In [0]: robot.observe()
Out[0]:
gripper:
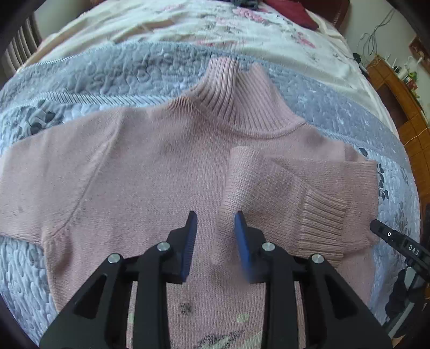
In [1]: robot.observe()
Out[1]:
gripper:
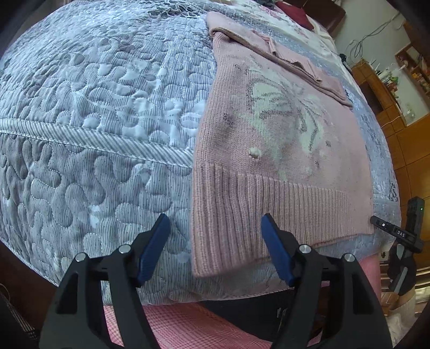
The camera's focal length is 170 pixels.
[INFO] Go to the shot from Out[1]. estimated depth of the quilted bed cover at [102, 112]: 11.4cm
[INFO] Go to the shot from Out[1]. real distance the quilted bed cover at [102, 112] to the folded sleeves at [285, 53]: 43.4cm
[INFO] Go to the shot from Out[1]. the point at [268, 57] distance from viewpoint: 28.6cm
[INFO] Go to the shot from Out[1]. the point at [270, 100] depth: 18.2cm
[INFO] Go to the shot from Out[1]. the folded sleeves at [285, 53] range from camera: 31.4cm
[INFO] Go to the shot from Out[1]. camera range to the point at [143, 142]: 13.0cm
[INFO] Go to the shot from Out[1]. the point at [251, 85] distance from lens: 18.2cm
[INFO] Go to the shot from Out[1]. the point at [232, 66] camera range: 18.0cm
